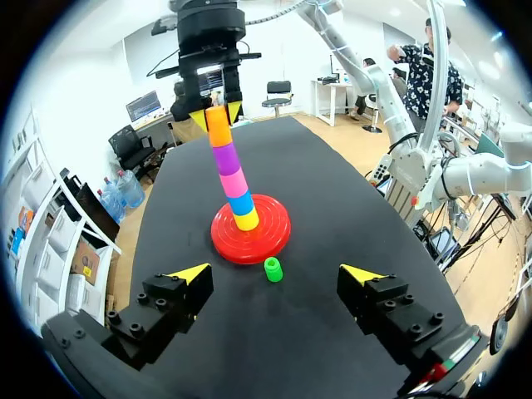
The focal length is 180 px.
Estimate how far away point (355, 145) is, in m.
1.858
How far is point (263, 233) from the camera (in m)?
0.341
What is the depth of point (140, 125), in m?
1.963
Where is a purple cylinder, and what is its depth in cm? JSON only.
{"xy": [226, 157], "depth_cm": 24.3}
